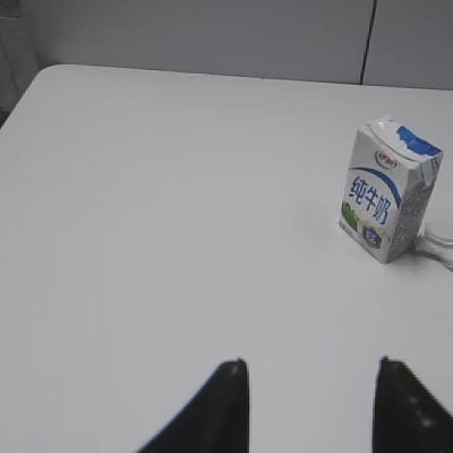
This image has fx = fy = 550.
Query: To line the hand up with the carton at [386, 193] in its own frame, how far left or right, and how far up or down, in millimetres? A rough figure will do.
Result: 63 right, 36 down
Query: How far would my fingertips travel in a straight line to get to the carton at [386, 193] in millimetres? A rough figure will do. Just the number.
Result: 342
